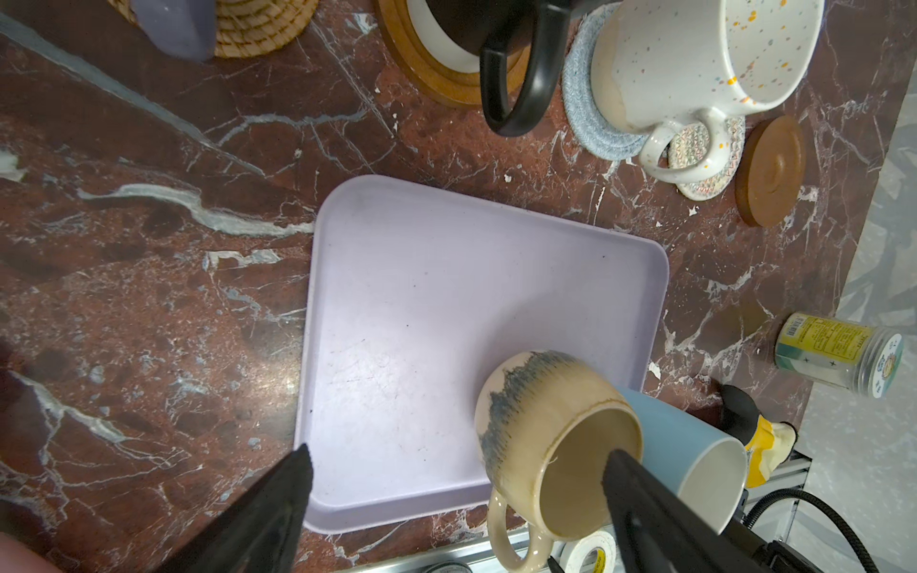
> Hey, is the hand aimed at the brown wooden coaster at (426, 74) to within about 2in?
no
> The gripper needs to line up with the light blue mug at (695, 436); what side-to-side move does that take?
right 6.5in
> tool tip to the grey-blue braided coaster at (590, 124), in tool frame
right 4.2in / up 3.1in / forward 8.4in
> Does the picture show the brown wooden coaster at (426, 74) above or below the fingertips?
above
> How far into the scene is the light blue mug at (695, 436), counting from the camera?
8.7in
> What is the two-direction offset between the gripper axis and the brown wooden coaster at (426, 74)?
left 0.6in / up 4.2in
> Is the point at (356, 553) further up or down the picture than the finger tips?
down
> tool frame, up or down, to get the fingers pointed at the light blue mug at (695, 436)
down
